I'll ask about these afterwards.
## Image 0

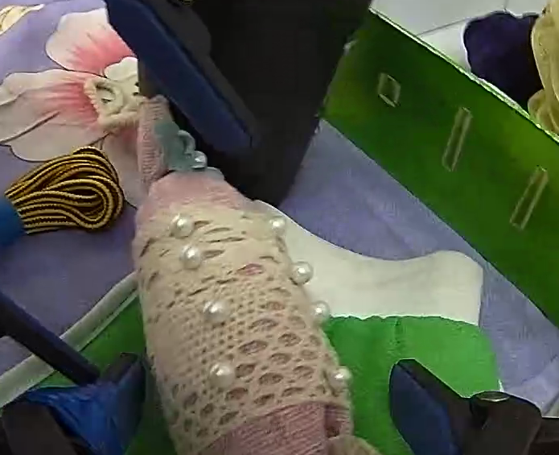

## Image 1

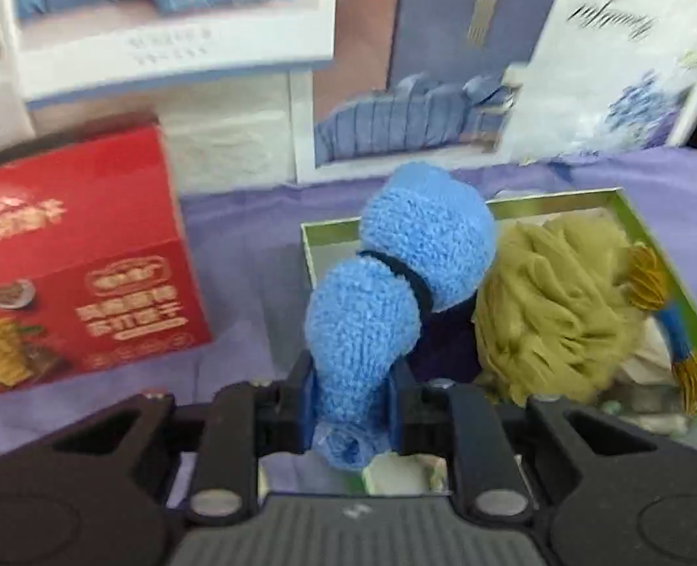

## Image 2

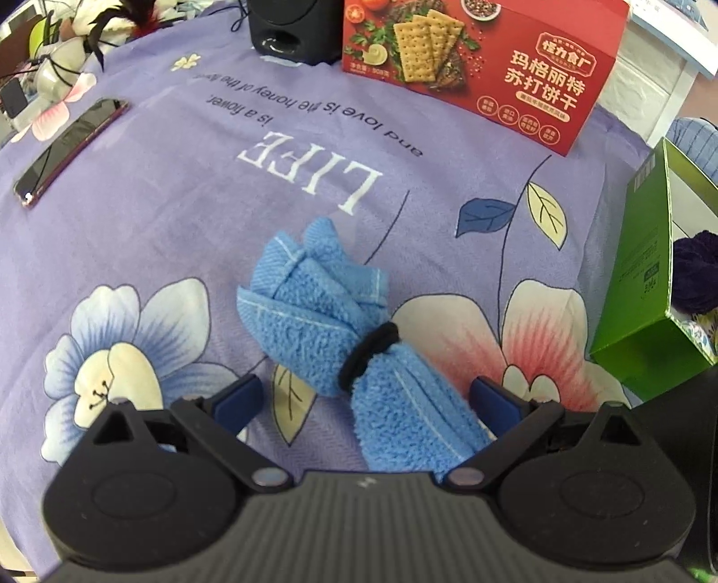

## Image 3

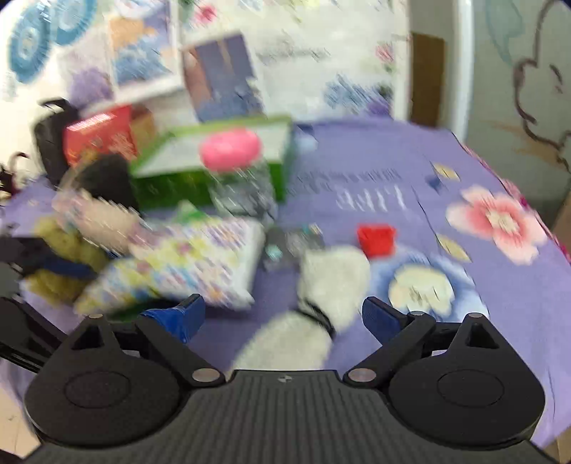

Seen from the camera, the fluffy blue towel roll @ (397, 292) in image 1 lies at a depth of 13.7 centimetres.
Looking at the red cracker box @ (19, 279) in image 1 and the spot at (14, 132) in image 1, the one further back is the spot at (14, 132) in image 1.
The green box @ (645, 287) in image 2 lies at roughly 13.8 centimetres from the camera.
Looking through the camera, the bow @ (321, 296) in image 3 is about 19.4 centimetres away.
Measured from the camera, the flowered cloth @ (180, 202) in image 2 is 18.8 centimetres away.
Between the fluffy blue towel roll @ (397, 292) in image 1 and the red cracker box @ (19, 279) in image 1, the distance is 21.4 centimetres.
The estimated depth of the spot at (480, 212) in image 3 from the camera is 31.0 centimetres.
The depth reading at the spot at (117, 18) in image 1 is 23.5 centimetres.
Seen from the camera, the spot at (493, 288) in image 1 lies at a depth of 27.7 centimetres.
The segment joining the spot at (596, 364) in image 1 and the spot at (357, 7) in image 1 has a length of 26.9 centimetres.
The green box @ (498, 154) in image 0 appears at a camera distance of 20.8 centimetres.
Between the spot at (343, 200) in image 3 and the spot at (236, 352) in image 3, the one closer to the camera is the spot at (236, 352) in image 3.
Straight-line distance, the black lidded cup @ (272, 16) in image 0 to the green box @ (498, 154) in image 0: 9.8 centimetres.
